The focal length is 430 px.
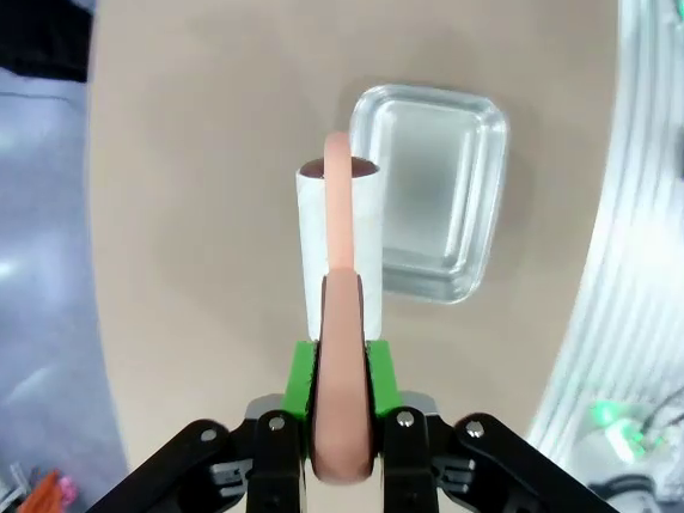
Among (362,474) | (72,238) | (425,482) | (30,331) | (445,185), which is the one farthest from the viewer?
(30,331)

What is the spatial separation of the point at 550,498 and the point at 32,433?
3152 millimetres

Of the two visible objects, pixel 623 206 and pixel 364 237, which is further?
pixel 623 206

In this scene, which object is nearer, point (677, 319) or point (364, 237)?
point (364, 237)

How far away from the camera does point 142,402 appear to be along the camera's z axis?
0.590 meters

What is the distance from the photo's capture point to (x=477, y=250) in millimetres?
385

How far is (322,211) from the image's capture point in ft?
0.658

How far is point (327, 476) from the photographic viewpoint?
106 mm

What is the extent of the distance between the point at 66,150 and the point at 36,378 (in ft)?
4.490

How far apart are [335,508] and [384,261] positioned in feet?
1.263

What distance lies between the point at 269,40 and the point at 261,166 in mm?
134

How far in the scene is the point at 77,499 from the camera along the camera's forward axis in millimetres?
2289

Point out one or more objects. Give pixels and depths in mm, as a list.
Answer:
- pan (433, 191): 415 mm
- table (218, 139): 445 mm
- roller (340, 234): 179 mm

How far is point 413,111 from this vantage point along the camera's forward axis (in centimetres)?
39.5

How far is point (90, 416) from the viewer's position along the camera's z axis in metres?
1.952

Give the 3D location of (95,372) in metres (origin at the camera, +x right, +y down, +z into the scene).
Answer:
(-1.200, 0.569, 1.831)

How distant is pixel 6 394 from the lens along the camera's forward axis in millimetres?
2108

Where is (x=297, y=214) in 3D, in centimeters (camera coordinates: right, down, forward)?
(-4.7, -4.4, 45.1)
